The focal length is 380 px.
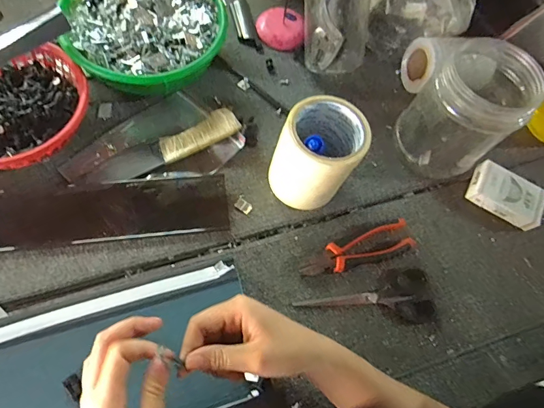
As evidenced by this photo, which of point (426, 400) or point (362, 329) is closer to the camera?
point (426, 400)

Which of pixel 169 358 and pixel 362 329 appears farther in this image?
pixel 362 329

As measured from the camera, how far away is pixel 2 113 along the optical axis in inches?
18.20

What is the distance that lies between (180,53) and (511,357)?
0.564m

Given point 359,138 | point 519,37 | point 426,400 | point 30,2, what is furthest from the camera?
point 519,37

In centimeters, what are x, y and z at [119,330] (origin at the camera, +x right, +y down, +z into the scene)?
(-12.7, 10.5, 30.4)

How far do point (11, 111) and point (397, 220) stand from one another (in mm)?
526

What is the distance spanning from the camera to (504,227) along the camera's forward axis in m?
0.561

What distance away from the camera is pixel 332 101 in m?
0.447

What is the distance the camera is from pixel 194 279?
43.1 centimetres

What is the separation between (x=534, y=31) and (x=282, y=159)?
53.0cm

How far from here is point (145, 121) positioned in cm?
53.0

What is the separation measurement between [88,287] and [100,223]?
77mm

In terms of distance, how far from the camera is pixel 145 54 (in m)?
0.490

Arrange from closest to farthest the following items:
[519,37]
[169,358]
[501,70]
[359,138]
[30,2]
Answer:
[169,358] < [359,138] < [501,70] < [30,2] < [519,37]

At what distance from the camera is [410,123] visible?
0.539m

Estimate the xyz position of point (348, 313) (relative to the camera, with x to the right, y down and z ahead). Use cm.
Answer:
(9.0, 13.1, 47.1)

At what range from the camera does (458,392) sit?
465 mm

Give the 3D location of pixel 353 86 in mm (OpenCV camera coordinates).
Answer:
(128, -188, 625)

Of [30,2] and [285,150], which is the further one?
[30,2]

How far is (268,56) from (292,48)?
44 mm

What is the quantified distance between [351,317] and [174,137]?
0.322 metres

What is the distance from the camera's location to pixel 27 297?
1.341 feet
